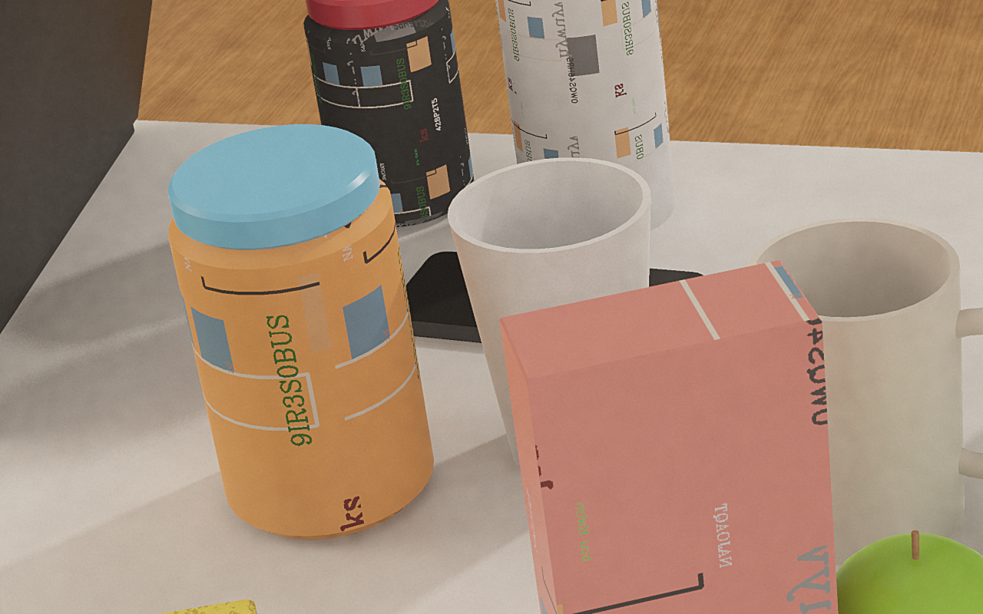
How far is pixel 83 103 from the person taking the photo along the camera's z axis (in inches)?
43.50

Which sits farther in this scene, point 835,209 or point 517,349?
point 835,209

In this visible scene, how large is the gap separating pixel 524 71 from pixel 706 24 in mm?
2192

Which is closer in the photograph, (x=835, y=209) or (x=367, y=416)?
(x=367, y=416)

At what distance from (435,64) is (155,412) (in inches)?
8.85

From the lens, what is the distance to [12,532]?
90.5 centimetres

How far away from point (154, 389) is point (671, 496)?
39.0cm

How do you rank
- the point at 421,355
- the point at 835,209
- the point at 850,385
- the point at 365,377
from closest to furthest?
the point at 850,385 → the point at 365,377 → the point at 421,355 → the point at 835,209

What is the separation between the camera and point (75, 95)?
108.5 centimetres

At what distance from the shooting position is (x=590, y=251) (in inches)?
32.39

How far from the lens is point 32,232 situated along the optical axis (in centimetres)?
106.8

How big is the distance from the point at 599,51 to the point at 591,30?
1.2 centimetres

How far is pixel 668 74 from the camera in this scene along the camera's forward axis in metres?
3.042

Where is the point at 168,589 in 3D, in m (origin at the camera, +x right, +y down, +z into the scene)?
(-0.127, 0.111, 0.857)

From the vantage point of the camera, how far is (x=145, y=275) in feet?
3.575

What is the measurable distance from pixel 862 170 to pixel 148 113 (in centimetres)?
217.1

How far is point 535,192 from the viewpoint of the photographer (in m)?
0.891

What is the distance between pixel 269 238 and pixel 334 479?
0.107 metres

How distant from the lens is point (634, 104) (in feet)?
3.380

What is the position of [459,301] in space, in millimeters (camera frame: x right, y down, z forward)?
(-15, -3, 1011)

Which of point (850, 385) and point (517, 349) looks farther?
point (850, 385)

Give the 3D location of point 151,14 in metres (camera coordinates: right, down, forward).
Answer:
(-0.543, -0.468, 3.490)

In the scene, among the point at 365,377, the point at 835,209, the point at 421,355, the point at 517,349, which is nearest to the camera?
the point at 517,349
